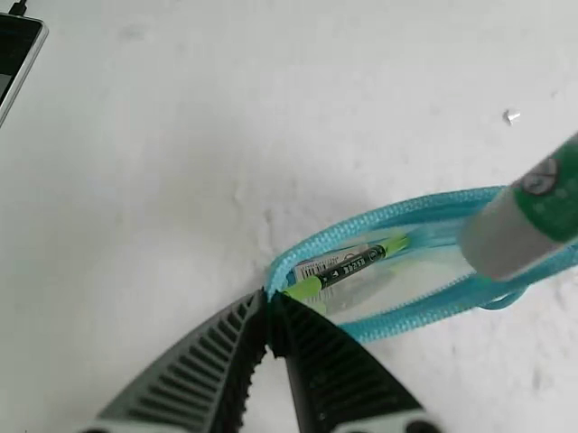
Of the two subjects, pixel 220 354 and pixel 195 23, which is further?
pixel 195 23

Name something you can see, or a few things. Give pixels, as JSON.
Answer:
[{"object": "clear pouch", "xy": [406, 280]}, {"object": "glue stick", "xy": [524, 216]}]

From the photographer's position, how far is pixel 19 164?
0.351 meters

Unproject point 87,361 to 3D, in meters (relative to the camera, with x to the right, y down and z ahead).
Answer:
(-0.152, 0.109, 0.308)

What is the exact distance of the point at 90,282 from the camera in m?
0.325

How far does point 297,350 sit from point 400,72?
31.4cm

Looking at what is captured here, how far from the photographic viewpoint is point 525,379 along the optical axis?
28.5cm

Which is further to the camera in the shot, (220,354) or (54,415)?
(54,415)

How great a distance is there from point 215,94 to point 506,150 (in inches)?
9.88

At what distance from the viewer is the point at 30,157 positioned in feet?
1.155

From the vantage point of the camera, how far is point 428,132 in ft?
1.131

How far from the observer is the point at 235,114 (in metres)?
0.355

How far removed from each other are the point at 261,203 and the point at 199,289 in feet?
0.277

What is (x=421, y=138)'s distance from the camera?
344 mm

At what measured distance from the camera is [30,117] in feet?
1.184

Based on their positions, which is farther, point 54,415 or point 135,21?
point 135,21

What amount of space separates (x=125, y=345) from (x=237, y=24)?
29.1 cm

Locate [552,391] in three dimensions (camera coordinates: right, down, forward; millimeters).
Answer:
(187, 124, 288)
